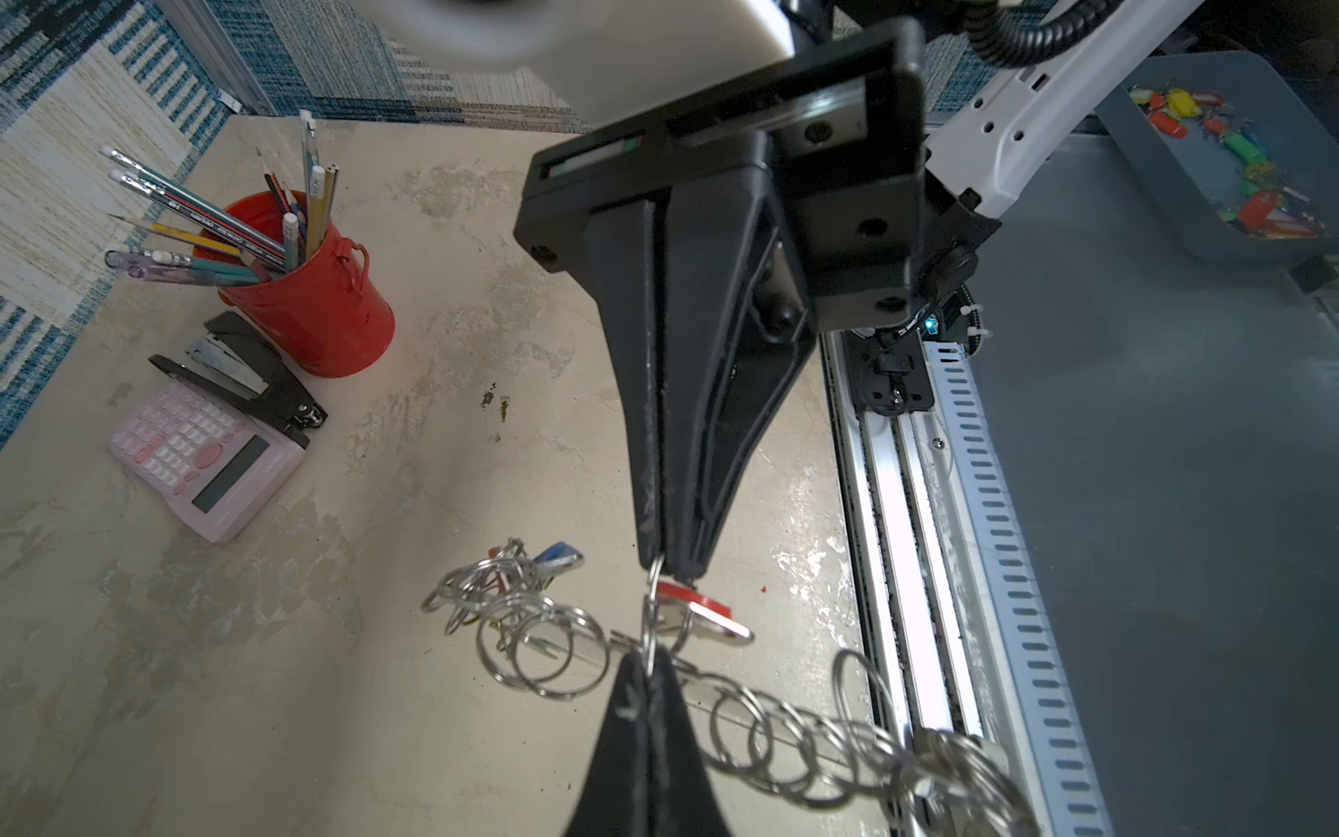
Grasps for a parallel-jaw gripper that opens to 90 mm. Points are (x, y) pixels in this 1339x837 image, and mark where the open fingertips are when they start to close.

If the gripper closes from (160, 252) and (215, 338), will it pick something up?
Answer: No

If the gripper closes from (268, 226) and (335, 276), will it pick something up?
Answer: Yes

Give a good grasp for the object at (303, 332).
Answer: [[252, 250], [367, 187]]

